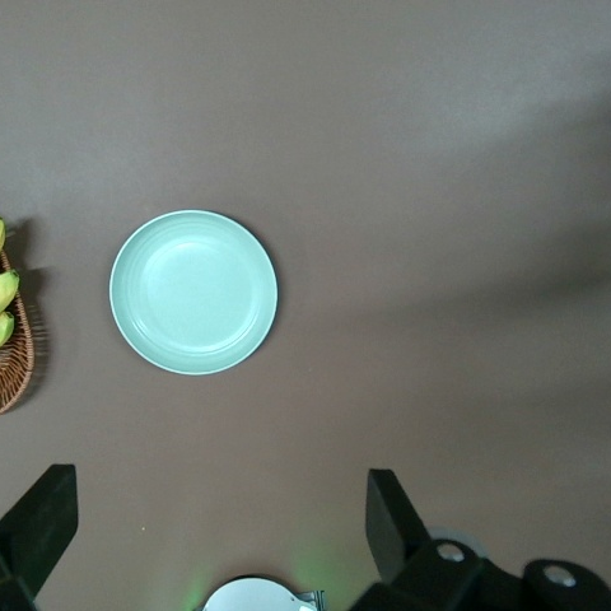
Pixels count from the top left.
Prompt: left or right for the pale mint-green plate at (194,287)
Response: Left!

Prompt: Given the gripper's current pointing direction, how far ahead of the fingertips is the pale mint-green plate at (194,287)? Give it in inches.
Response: 17.4 in in the pointing direction.

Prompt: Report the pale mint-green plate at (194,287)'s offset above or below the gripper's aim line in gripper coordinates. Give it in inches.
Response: It's 2.1 in up in the gripper's frame.

